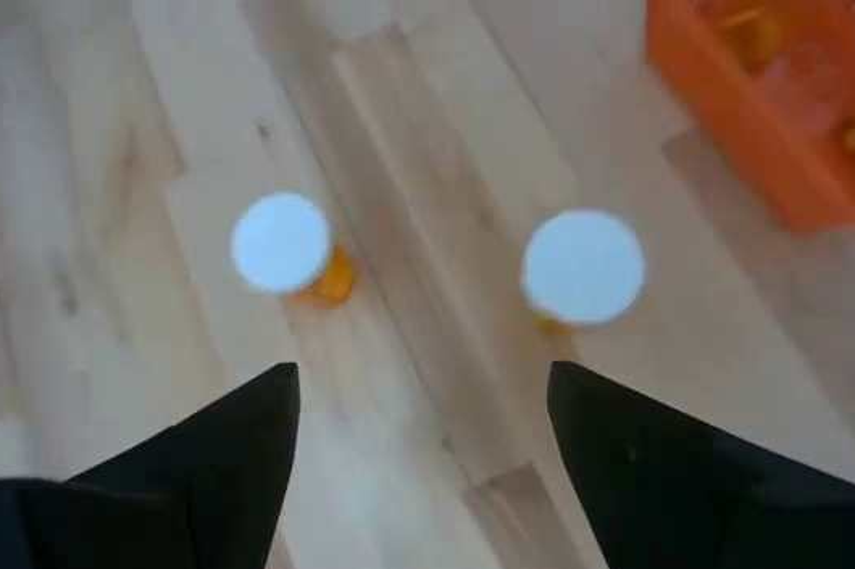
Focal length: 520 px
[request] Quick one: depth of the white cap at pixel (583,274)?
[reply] The depth is 20.1cm.
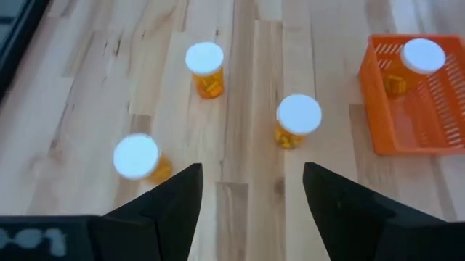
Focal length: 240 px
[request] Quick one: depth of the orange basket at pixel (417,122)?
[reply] The depth is 30.6cm.
